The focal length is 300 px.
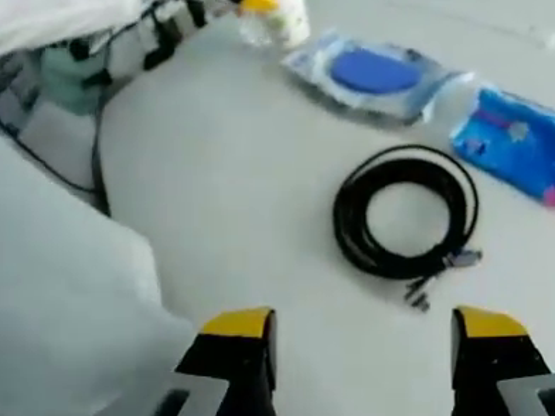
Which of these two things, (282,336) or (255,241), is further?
(255,241)

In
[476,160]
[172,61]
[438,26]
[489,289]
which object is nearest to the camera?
[489,289]

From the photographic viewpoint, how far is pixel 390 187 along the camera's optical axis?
0.749 ft

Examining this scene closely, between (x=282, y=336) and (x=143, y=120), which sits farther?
(x=143, y=120)

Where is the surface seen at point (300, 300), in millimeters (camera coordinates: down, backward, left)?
(67, -210, -14)

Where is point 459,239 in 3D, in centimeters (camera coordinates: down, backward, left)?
(2.3, -16.7, -11.5)

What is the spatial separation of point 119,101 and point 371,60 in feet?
1.929

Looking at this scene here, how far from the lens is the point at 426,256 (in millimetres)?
172

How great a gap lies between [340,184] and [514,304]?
168 millimetres

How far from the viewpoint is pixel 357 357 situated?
0.569 ft

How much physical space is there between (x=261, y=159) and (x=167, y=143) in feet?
0.570

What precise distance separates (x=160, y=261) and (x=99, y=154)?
0.342m

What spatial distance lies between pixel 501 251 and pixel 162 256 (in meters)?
0.299

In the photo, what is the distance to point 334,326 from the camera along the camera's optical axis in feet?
0.625

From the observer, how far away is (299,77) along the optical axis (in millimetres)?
365

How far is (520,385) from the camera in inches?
1.67

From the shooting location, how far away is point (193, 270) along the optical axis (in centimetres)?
26.3

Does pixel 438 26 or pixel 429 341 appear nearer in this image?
pixel 429 341

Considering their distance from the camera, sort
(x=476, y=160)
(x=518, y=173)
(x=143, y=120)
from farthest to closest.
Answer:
(x=143, y=120)
(x=476, y=160)
(x=518, y=173)

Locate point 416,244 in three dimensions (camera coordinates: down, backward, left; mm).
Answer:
(27, -195, -97)

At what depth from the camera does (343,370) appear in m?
0.172

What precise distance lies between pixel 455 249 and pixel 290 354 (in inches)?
5.16

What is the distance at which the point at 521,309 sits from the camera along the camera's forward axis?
5.48 inches
